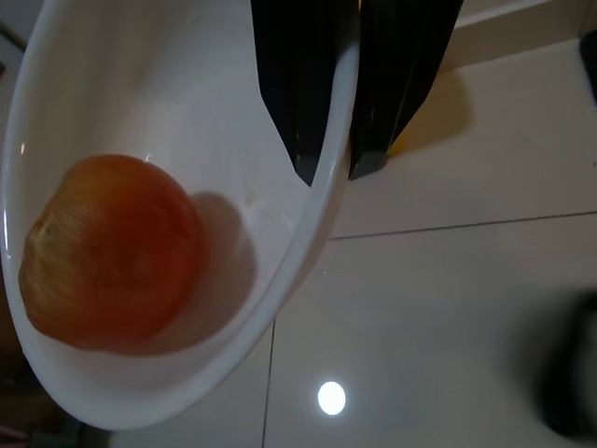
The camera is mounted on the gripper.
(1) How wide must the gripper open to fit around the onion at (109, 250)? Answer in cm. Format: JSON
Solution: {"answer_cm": 5.1}
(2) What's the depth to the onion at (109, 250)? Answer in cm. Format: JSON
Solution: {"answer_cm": 11.0}
